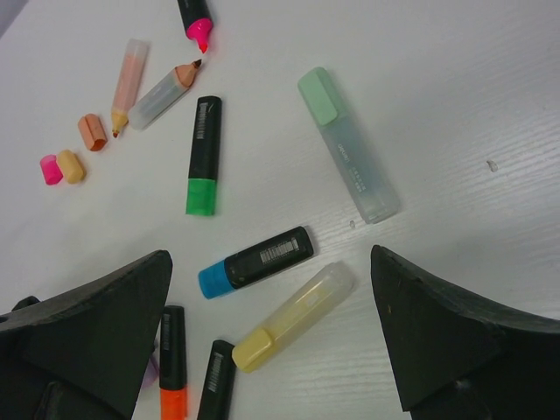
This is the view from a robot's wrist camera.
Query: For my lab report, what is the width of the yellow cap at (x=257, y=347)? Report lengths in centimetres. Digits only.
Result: 2.3
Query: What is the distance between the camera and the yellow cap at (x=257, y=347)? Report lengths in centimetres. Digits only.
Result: 26.1
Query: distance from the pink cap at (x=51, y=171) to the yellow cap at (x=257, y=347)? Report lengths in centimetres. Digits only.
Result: 35.6
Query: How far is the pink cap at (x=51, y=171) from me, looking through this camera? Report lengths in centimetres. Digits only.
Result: 43.0
